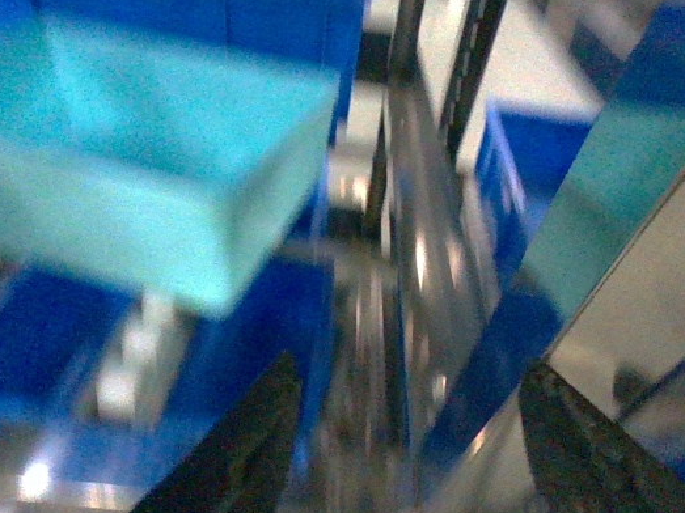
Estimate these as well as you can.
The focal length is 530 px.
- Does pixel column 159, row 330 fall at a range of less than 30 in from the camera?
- Yes
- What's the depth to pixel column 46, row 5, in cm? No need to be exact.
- 55 cm
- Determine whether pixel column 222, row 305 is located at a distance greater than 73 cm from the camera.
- No
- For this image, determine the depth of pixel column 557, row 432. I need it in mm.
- 79 mm
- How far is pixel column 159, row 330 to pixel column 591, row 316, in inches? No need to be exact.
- 12 in
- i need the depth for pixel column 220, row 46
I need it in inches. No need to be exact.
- 22 in
